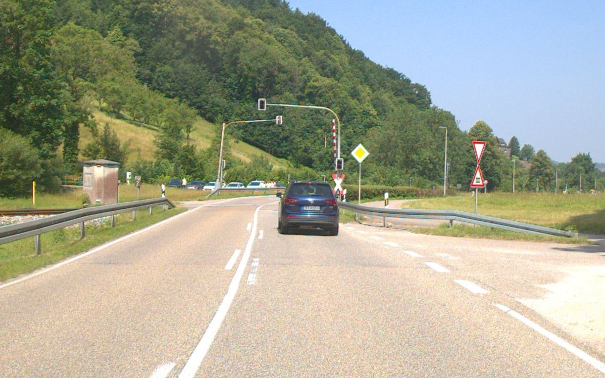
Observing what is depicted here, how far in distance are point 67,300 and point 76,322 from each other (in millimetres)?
1906

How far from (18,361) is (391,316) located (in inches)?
171

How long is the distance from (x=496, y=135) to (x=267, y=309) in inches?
739

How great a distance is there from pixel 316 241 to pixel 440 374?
1571cm

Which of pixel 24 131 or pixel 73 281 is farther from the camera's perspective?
pixel 24 131

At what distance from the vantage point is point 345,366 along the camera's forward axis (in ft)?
23.0

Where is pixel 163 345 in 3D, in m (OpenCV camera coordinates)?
(-1.32, 1.43, 7.85)

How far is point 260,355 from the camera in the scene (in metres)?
7.60

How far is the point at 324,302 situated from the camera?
10.8 meters

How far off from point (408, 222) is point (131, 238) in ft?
44.5

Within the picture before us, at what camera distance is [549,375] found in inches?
263

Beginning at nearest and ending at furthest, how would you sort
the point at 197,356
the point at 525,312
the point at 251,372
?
the point at 251,372, the point at 197,356, the point at 525,312

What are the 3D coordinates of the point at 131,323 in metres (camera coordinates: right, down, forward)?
(-1.91, 1.43, 9.19)

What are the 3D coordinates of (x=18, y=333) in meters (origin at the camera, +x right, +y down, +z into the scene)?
(-2.96, 1.44, 8.65)

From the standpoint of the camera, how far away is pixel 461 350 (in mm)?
7796

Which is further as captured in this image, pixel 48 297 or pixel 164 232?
pixel 164 232

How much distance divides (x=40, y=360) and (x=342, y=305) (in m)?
4.36

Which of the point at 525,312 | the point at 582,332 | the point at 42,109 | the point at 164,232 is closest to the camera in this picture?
the point at 582,332

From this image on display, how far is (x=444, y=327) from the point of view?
9.04 metres

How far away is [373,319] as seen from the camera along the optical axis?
30.8 feet

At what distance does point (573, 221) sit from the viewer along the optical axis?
29.7 m

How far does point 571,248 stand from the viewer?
21607 millimetres

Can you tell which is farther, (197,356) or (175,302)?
(175,302)
